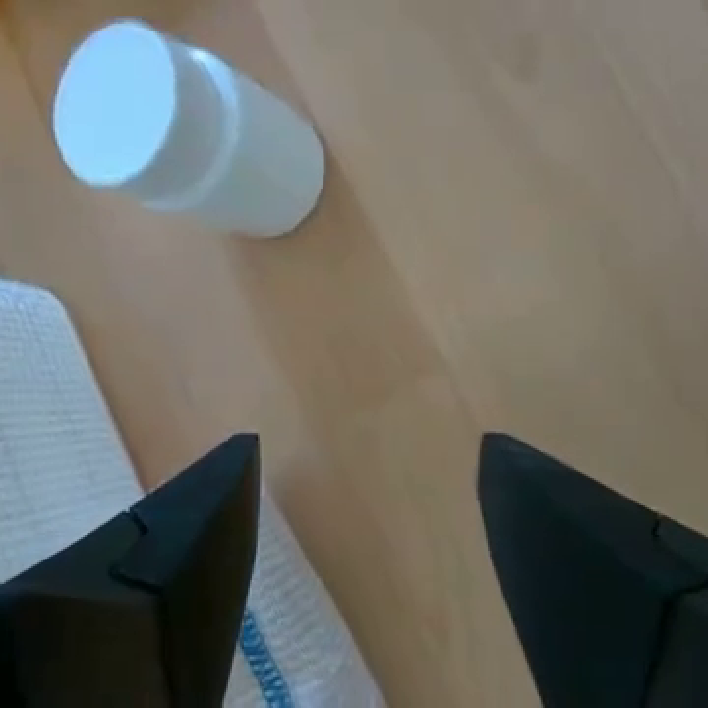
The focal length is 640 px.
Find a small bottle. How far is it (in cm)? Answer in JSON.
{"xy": [179, 136], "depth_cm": 14.3}
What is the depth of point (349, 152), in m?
0.197
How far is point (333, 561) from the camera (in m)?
0.199
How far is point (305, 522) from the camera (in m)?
0.203
